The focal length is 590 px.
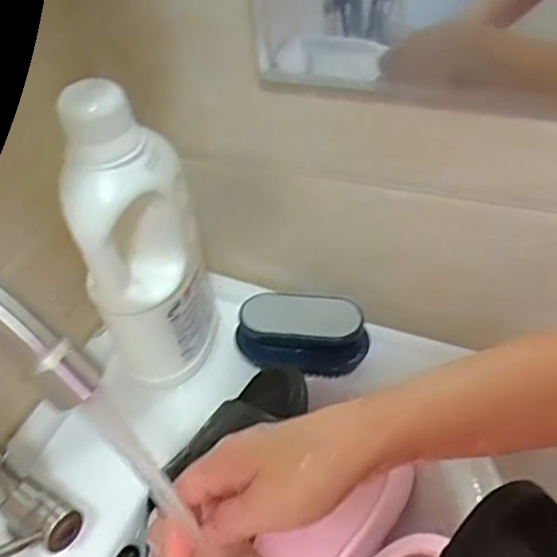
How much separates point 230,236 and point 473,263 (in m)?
0.210

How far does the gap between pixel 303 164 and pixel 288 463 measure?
0.241m

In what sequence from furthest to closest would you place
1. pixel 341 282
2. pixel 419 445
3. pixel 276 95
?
pixel 341 282, pixel 276 95, pixel 419 445

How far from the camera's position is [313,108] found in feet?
1.351

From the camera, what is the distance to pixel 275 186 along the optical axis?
0.472 m

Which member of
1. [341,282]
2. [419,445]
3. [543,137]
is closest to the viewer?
[419,445]

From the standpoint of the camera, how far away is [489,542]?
314 millimetres

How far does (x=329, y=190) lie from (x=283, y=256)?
0.092 metres

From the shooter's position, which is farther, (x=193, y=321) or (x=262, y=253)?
(x=262, y=253)

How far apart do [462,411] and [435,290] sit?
23.2 centimetres

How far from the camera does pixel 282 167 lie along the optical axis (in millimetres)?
456

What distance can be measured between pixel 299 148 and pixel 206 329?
172mm

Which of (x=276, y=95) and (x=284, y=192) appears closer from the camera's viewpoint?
(x=276, y=95)

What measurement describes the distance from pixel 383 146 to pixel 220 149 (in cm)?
13.0

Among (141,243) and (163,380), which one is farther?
(163,380)

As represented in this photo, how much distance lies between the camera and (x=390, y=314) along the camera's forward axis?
0.532m

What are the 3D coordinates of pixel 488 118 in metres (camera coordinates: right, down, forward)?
(0.133, -0.101, 0.376)

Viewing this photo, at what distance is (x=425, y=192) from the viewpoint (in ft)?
1.422

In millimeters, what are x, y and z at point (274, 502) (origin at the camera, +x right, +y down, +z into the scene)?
(-2, 104, 276)

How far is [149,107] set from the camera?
0.459 m

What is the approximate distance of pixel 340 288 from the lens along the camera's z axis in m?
0.532

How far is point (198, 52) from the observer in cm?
41.0

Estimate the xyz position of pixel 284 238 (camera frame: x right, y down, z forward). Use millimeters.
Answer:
(5, -35, 511)
